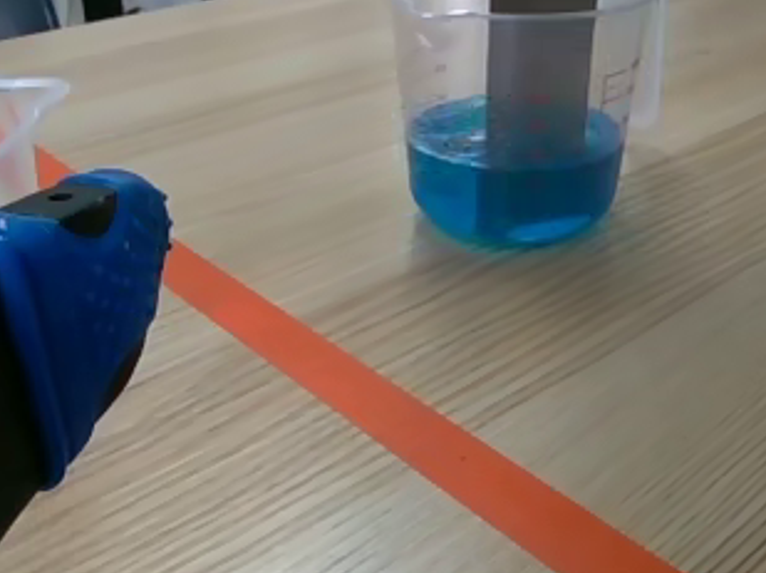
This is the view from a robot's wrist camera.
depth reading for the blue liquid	33.2cm
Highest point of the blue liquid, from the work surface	4.8cm
